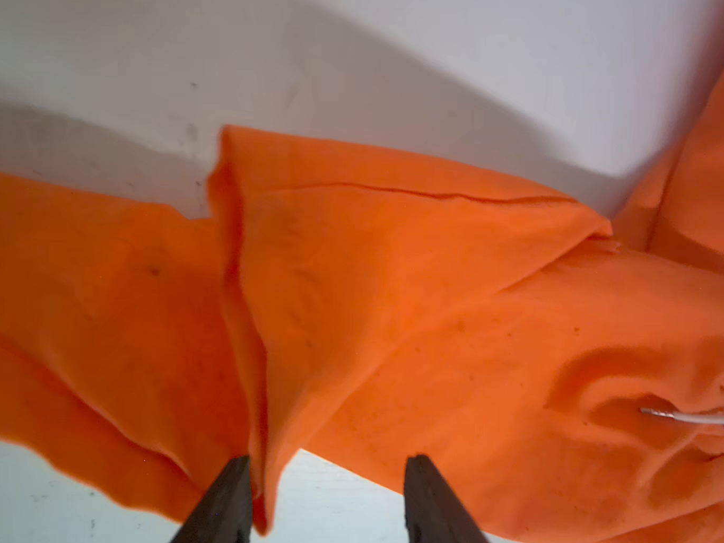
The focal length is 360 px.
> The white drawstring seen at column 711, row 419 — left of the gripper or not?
no
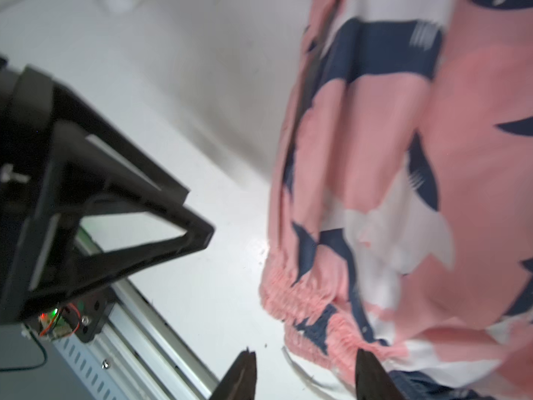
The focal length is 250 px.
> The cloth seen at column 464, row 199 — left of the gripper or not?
no
